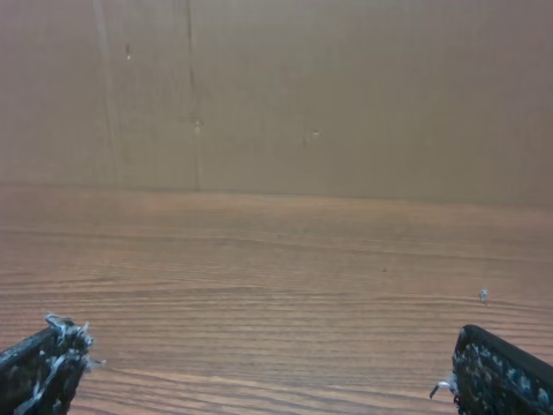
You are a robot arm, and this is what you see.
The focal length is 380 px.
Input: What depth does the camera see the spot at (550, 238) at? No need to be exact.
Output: About 52 cm.
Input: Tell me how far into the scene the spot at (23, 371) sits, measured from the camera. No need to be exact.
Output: About 7 cm.
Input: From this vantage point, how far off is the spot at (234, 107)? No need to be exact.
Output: About 59 cm.
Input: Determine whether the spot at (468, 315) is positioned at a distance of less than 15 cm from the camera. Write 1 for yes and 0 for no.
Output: 0
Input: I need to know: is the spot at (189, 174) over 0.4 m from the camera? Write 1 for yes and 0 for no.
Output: 1
